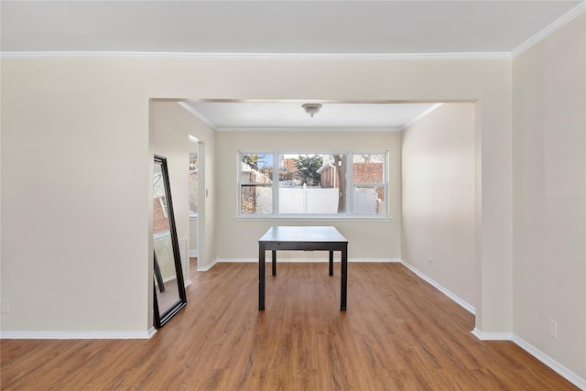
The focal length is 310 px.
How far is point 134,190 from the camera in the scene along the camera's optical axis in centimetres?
280

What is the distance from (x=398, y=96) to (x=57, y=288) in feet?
11.7

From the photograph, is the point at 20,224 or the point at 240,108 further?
the point at 240,108

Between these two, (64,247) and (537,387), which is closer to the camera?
(537,387)

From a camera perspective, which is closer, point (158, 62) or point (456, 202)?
point (158, 62)

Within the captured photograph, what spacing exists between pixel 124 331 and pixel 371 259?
13.9 ft

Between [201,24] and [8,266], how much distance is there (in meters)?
2.73

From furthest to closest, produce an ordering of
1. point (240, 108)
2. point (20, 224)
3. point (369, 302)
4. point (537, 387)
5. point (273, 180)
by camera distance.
point (273, 180) → point (240, 108) → point (369, 302) → point (20, 224) → point (537, 387)

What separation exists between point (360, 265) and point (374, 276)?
776 millimetres

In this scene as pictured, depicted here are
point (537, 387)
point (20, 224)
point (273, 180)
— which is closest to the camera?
point (537, 387)

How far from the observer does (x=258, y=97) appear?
2.82m

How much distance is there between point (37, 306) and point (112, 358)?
97 centimetres

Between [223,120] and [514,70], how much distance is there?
3.93 metres

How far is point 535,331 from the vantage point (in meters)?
2.49

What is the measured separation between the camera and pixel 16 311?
2773 mm

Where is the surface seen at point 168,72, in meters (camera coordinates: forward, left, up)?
(2.81, 1.14, 1.12)

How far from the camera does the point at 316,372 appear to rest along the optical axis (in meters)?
2.24

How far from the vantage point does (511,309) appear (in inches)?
109

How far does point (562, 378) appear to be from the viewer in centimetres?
216

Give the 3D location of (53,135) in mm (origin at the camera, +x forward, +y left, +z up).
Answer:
(2797, 2177, 549)

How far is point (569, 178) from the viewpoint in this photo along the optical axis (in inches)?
85.3

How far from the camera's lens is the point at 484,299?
278 centimetres

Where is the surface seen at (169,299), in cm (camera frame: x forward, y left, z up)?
(338, 135, -115)
